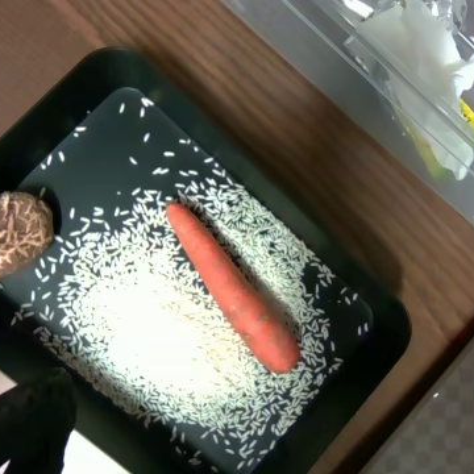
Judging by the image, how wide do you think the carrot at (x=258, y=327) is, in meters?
Just about 0.023 m.
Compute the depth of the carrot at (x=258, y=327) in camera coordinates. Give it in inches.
Depth: 10.9 in.
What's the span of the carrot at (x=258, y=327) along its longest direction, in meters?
About 0.132 m.
